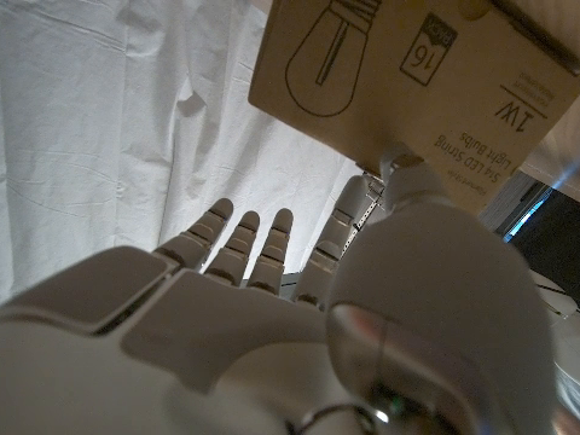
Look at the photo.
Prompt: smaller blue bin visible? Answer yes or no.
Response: No.

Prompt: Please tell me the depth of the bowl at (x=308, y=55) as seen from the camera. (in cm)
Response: Bowl not found.

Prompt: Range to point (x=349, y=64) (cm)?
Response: Approximately 12.7 cm.

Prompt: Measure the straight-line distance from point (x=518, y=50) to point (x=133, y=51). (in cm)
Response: Approximately 66.6 cm.

